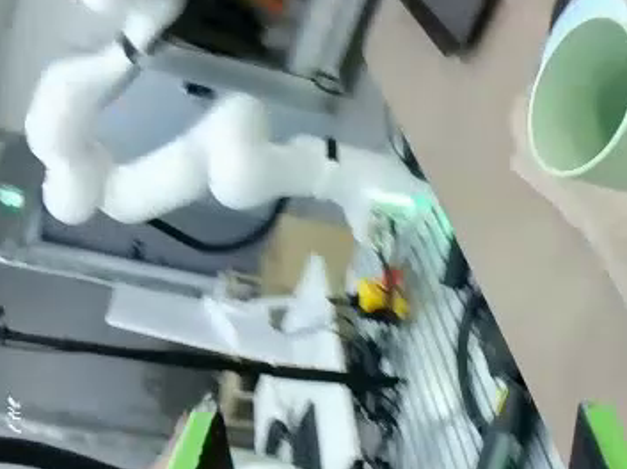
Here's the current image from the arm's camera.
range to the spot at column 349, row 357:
1.27 m
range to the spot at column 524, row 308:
0.58 m
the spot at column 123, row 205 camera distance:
1.12 m
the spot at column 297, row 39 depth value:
4.49 m
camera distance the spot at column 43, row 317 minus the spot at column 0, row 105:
-0.78 m
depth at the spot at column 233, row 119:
1.09 m
